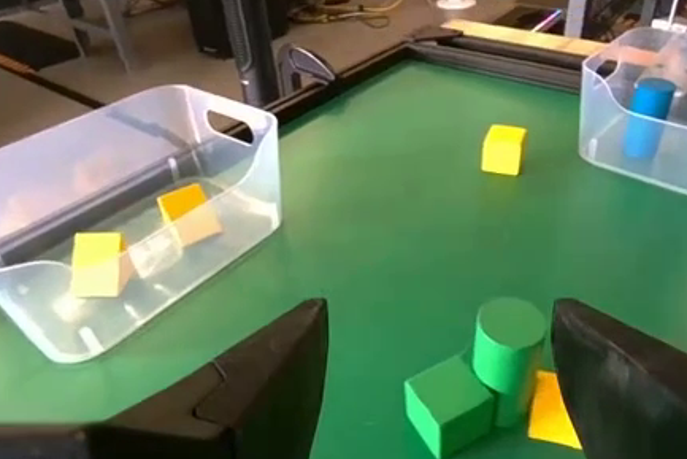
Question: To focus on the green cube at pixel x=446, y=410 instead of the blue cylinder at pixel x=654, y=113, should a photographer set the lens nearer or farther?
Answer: nearer

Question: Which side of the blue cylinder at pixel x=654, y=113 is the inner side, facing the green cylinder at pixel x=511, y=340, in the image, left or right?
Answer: left

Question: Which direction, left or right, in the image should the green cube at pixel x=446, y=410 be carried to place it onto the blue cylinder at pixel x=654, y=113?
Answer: right

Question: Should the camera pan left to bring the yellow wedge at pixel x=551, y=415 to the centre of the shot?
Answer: no

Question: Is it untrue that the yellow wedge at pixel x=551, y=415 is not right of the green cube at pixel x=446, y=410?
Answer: yes

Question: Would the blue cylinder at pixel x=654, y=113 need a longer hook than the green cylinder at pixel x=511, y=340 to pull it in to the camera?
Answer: yes

